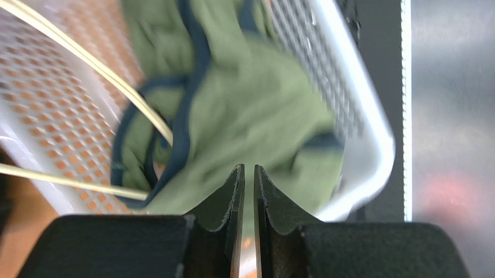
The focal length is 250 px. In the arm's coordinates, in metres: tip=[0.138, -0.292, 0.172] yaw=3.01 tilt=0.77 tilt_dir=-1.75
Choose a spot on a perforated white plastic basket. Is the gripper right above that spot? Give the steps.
Perforated white plastic basket: pixel (62, 104)
Going straight down, the gripper lands at: (245, 143)
Offset right in the image ≈ -0.189 m
Offset up in the image ≈ 0.043 m
Image right, in the arm's axes = (cos(yaw), sin(yaw)) = (cos(3.01), sin(3.01)) = (-0.991, 0.131)
Image up, in the arm's axes = (-sin(yaw), cos(yaw)) = (-0.131, -0.991)
Move = offset right * image right + offset up * image up = -0.189 * (-0.991, 0.131) + 0.043 * (-0.131, -0.991) = (0.182, -0.067) m
Target = tip + move = (0.138, -0.292) + (0.182, -0.067) = (0.320, -0.359) m
Length of the move = sqrt(0.182^2 + (-0.067)^2) = 0.194 m
Lined up (within 0.02 m)? 0.194 >= 0.02, so no
